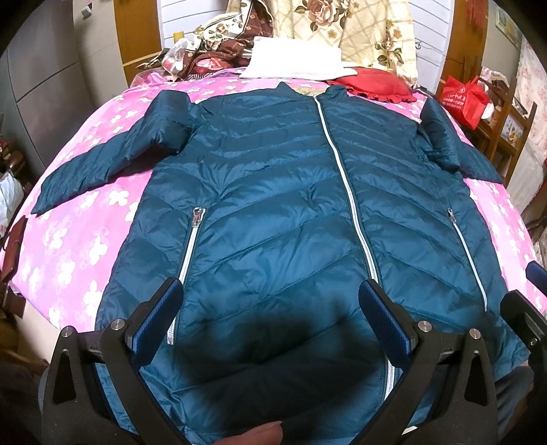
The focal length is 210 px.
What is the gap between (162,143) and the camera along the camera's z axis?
263 millimetres

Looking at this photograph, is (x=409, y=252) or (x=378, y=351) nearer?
(x=378, y=351)

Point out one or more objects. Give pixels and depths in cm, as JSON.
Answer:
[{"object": "teal quilted puffer jacket", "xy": [274, 205], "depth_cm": 22.8}]

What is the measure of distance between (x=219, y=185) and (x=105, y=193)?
21.8 centimetres

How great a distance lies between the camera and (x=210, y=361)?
13.7 cm

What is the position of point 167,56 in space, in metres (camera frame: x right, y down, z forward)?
(-0.507, -0.819, 0.691)

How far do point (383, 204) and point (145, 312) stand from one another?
25.2 centimetres

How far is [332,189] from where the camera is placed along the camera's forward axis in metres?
0.245

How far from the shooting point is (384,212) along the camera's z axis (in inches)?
8.71

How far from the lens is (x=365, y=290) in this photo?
97mm

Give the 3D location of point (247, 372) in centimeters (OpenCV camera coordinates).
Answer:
(-1.8, 11.5, 13.2)

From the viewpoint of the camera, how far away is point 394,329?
67mm

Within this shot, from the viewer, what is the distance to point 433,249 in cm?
18.9

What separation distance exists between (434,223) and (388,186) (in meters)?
0.084

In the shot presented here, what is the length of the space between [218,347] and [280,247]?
10.7cm

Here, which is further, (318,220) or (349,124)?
(349,124)

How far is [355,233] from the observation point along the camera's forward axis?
20.4 cm
